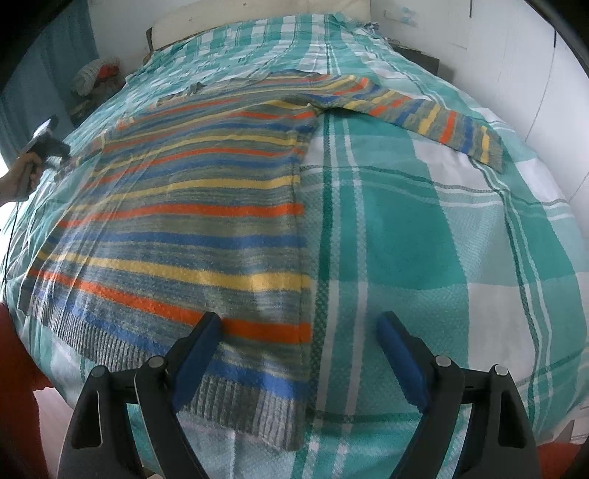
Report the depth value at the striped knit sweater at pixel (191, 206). 0.163 m
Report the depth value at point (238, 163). 0.187 m
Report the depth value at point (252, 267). 0.134 m
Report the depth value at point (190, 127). 0.246 m
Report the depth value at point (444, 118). 0.224 m
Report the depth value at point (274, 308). 0.121 m
